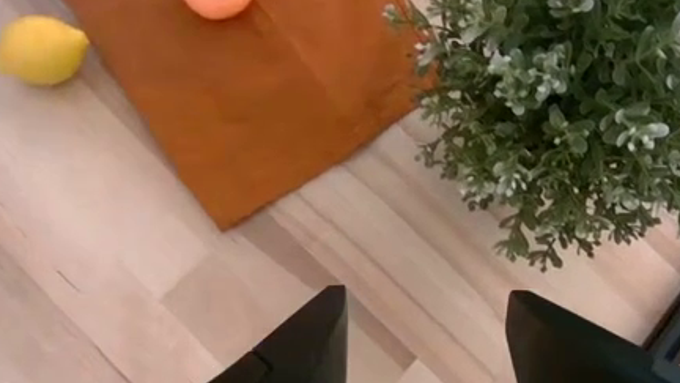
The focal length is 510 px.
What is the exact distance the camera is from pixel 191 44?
39.3 centimetres

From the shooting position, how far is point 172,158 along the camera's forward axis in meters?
0.37

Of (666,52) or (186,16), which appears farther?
(186,16)

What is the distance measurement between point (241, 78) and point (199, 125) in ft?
0.15

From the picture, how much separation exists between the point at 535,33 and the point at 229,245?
234mm

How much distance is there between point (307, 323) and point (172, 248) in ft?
0.95

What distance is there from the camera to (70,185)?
36.3cm

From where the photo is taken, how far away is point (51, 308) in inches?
13.34

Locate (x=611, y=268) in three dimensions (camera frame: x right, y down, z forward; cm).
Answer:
(20.4, 5.8, 36.8)

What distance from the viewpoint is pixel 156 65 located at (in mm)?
388

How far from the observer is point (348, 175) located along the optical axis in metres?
0.38

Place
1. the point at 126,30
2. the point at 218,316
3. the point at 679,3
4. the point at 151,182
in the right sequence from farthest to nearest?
the point at 126,30 → the point at 151,182 → the point at 218,316 → the point at 679,3

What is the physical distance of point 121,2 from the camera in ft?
1.31

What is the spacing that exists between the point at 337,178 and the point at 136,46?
6.97 inches

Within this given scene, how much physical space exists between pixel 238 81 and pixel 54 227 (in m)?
0.16

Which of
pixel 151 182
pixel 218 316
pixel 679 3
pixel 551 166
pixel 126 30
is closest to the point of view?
pixel 679 3

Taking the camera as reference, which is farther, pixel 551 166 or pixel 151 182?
pixel 151 182

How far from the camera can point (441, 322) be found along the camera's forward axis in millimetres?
350

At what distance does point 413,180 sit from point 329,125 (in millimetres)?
73

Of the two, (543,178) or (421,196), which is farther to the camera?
(421,196)

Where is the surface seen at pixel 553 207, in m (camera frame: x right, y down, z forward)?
(0.108, 0.008, 0.253)

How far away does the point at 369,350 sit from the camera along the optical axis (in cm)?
34.2

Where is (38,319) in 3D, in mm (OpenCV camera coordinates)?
(-194, 83, 336)
